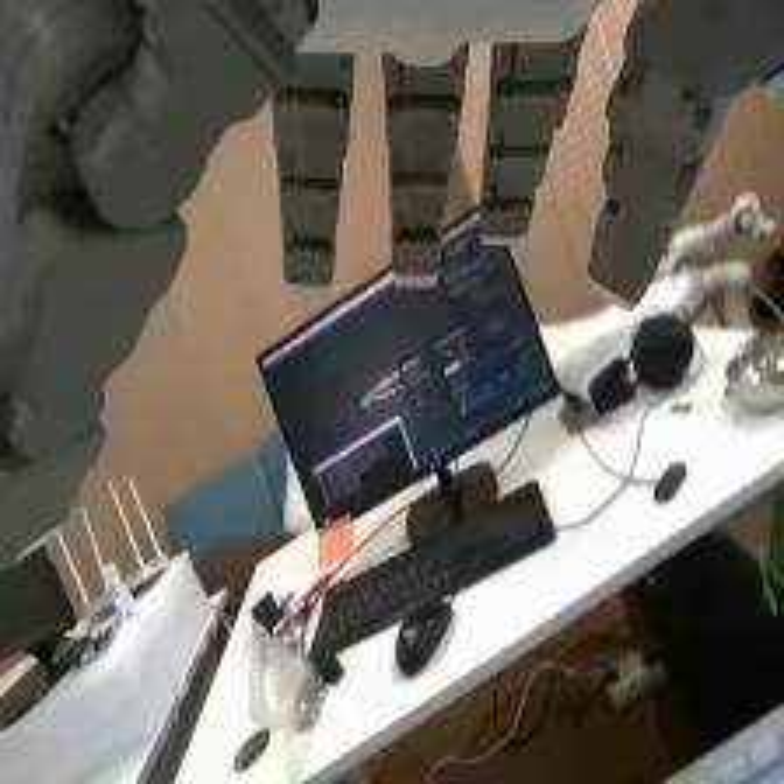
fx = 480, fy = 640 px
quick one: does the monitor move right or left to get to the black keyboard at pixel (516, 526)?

right

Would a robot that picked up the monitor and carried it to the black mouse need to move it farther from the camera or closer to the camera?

closer

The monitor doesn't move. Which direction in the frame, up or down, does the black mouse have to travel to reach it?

up

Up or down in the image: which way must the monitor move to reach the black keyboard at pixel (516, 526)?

down

